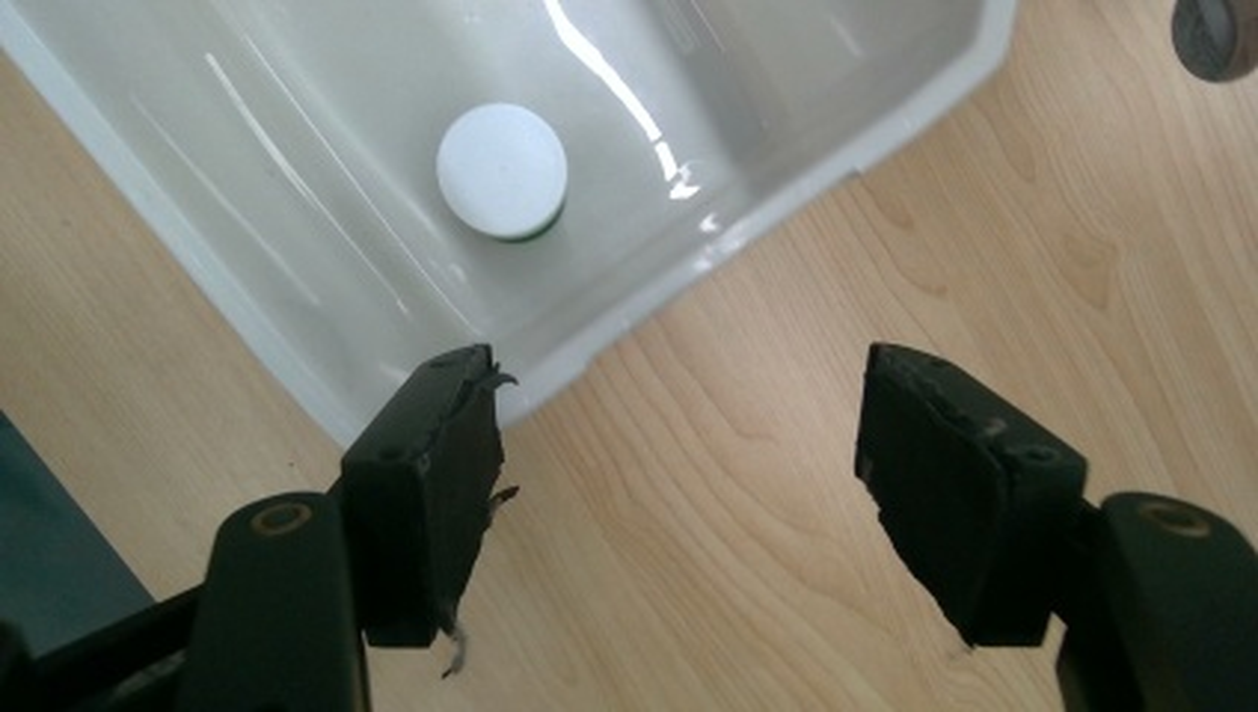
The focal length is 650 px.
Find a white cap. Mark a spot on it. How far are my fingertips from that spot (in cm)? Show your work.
Where the fingertips would meet: at (678, 393), depth ≈ 11.2 cm
White cap: at (502, 167), depth ≈ 18.9 cm
Ahead = object depth - fingertip depth = 18.9 - 11.2 = 7.7 cm
Right of the fingertips ≈ -4.5 cm
Down from the fingertips ≈ -6.2 cm
Straight-line distance = √(ahead² + right² + down²) = √(7.7² + (-4.5)² + (-6.2)²) = 10.9 cm
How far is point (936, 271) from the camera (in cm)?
27.4
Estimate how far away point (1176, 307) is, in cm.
28.7
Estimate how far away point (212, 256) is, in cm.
13.2
